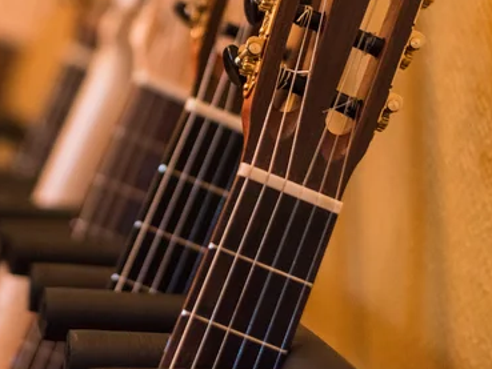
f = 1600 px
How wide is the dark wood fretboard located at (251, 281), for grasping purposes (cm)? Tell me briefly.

5.2 cm

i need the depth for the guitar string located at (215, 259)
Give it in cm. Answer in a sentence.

I'd say 74.8 cm.

